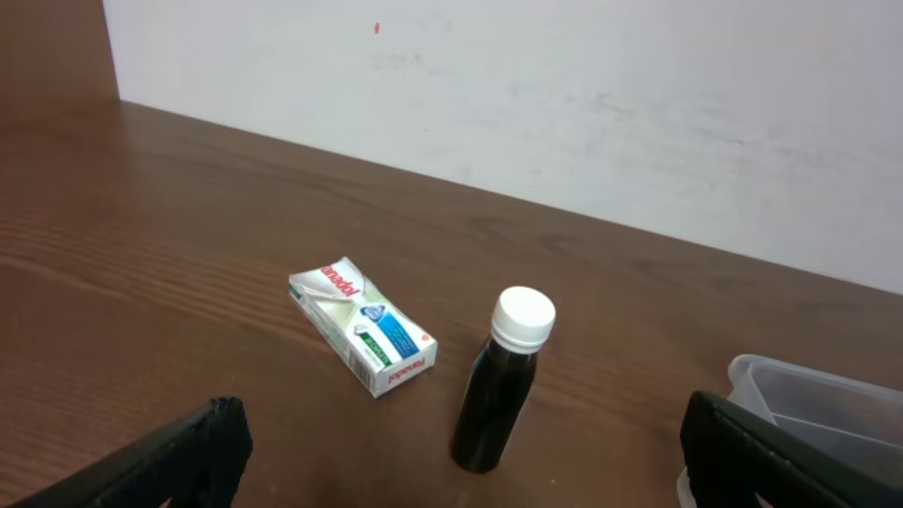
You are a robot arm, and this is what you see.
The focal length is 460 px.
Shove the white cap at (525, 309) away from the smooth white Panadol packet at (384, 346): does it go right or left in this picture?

right

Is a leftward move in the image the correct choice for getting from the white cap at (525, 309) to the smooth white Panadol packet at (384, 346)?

yes

